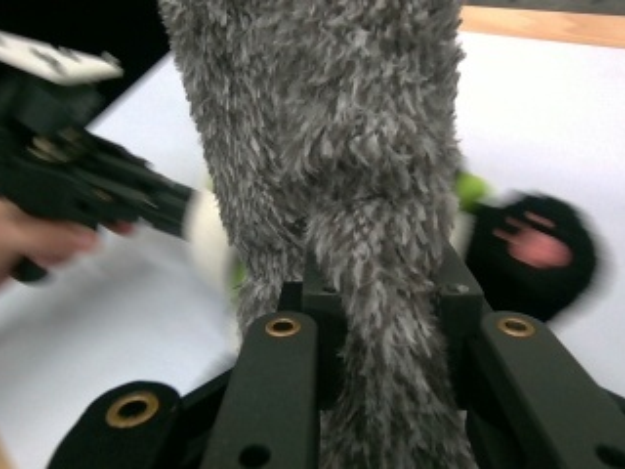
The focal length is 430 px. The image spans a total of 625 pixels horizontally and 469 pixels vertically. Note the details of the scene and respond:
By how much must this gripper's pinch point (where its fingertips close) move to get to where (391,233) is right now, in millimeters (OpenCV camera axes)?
(0, -7, -29)

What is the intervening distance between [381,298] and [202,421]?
1.42 inches

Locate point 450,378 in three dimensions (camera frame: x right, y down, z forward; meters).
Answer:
(0.025, 0.027, 0.077)

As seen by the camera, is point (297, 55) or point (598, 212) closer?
point (297, 55)

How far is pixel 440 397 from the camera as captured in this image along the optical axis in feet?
0.249

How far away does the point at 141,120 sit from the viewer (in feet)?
1.677

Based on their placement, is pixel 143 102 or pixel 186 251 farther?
pixel 143 102

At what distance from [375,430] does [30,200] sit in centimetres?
26.4

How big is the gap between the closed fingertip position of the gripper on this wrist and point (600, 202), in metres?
0.220

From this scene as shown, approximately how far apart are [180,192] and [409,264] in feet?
0.776

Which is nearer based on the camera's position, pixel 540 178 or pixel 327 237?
pixel 327 237

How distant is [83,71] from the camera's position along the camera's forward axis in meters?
0.256

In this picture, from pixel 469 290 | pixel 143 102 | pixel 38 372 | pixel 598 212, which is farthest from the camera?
pixel 143 102

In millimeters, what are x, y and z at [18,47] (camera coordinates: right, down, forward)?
(-158, -101, 238)

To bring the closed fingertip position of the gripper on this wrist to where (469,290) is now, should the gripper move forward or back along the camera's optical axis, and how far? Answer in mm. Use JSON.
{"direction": "back", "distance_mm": 35}

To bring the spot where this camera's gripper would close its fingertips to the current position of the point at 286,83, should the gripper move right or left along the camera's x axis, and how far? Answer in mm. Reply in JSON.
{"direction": "left", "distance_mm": 21}

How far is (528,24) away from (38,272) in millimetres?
471

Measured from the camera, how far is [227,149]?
10.6 cm

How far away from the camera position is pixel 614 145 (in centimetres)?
27.1

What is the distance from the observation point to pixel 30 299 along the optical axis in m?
0.409

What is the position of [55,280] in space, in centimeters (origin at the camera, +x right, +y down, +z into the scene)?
(-24.0, 4.3, 41.1)

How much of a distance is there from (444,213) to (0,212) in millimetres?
294

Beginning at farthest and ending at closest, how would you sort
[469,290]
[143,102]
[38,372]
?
[143,102] → [38,372] → [469,290]

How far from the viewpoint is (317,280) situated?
0.085 meters

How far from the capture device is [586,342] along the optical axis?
0.713 ft

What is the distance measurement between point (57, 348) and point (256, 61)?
359 millimetres

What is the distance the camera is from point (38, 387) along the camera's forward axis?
0.346 m
